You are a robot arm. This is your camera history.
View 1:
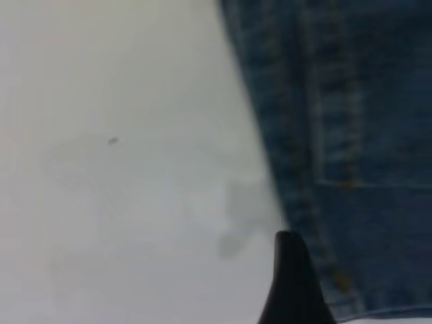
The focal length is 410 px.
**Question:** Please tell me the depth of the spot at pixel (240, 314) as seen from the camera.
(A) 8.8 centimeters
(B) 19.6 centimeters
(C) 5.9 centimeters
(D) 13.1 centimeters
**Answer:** B

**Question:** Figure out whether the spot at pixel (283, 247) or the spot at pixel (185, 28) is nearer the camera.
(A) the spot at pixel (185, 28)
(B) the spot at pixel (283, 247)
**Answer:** B

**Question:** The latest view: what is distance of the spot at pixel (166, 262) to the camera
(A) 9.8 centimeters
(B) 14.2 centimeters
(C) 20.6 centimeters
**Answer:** C

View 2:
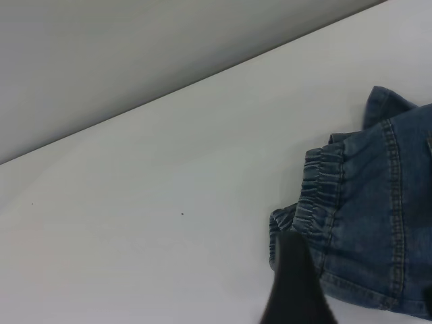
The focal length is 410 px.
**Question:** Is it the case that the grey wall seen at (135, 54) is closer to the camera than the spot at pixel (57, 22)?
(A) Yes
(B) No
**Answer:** B

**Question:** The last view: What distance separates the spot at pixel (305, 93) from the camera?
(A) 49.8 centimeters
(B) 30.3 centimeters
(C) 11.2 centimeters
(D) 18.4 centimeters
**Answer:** A

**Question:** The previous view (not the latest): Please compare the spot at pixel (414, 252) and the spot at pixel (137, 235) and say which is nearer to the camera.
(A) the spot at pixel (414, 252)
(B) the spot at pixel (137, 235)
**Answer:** A

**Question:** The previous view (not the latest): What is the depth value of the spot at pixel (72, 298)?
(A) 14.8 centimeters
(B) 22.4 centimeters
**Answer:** B

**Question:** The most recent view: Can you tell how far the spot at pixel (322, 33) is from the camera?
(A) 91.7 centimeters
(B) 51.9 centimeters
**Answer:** B

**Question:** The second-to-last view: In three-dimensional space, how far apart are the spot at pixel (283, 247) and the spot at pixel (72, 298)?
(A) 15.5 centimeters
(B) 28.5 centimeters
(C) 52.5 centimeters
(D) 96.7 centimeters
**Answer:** A

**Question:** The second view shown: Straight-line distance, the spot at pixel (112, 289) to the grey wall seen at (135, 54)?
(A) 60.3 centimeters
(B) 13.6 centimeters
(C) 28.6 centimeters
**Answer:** C

